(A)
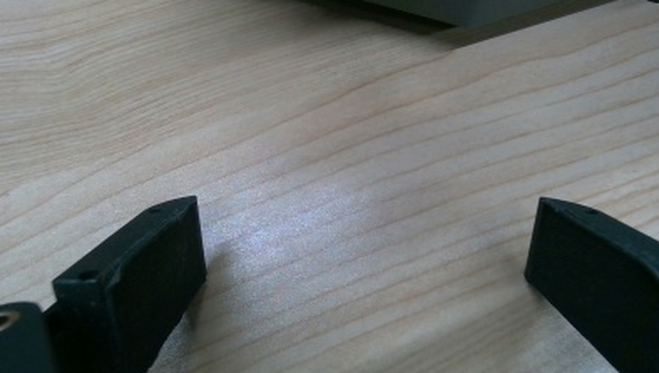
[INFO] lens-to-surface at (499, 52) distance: 15cm.
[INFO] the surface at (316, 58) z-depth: 15cm.
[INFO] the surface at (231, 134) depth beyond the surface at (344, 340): 3cm.
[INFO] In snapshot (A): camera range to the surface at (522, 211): 12cm.
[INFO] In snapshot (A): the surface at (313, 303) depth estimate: 10cm.
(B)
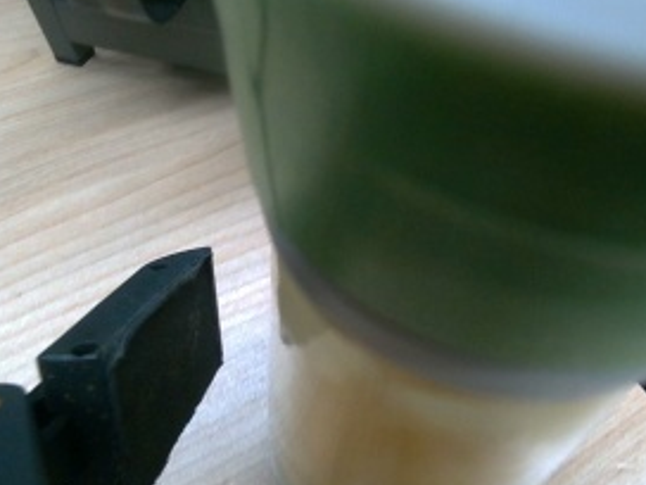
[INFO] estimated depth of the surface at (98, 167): 18cm.
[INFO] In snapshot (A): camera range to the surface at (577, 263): 8cm.
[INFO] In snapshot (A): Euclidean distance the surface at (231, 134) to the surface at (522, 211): 10cm.
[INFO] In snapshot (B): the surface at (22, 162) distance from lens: 18cm.
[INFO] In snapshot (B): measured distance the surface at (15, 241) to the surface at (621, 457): 18cm.
